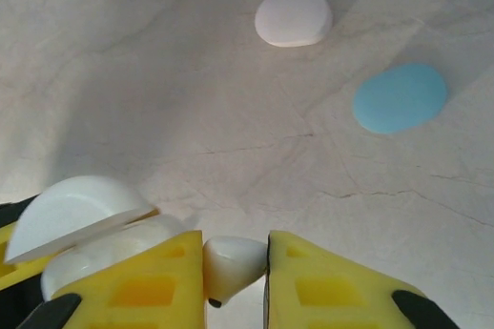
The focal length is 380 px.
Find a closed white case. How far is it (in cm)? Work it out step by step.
Pixel: (291, 18)
Opposite edges: (254, 24), (332, 14)
Apparent size = sqrt((332 - 254)**2 + (24 - 14)**2) = 79 px
Actual size ~ 6.1 cm
Distance from the camera = focal length * actual size / apparent size = 380 * 6.1 / 79 = 29.3 cm
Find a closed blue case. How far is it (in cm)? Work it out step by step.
Pixel: (401, 97)
Opposite edges: (390, 69), (409, 127)
Apparent size = sqrt((409 - 390)**2 + (127 - 69)**2) = 61 px
Actual size ~ 4.0 cm
Distance from the camera = focal length * actual size / apparent size = 380 * 4.0 / 61 = 24.9 cm
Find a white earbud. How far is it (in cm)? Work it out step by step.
Pixel: (232, 260)
Opposite edges: (235, 236), (235, 295)
Apparent size = 295 - 236 = 59 px
Actual size ~ 1.3 cm
Distance from the camera = focal length * actual size / apparent size = 380 * 1.3 / 59 = 8.4 cm
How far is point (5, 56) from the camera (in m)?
0.528
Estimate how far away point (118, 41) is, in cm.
41.6
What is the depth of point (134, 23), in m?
0.404
